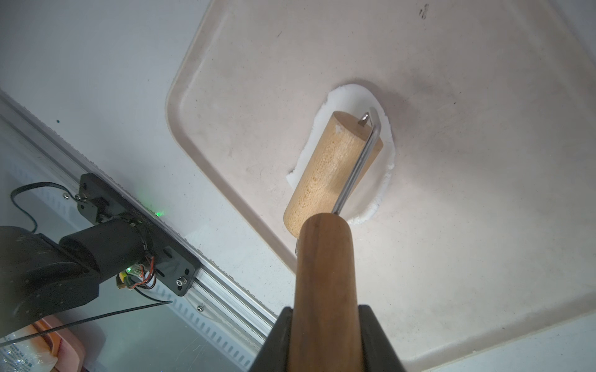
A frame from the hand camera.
### The barrel located at (326, 174) is it farther from camera than the surface at (282, 54)? Yes or no?
No

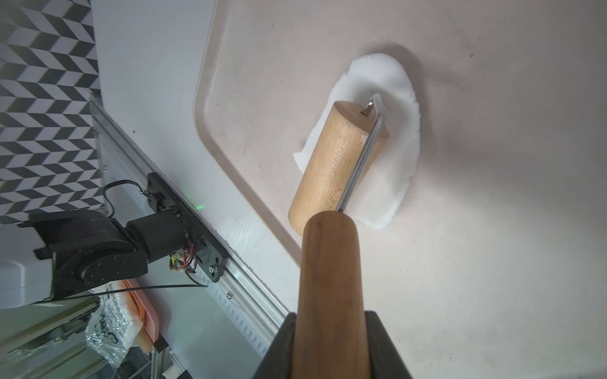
### The surface at (432, 147) is it farther from camera than the surface at (300, 166)? Yes or no?
No

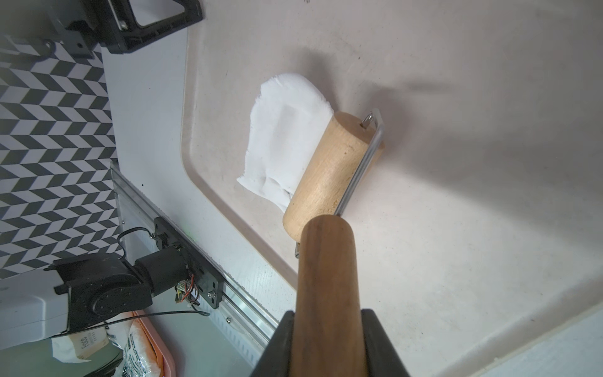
### The surface at (417, 337) is it farther from camera than the pale wooden roller located at (329, 170)? Yes or no?
Yes

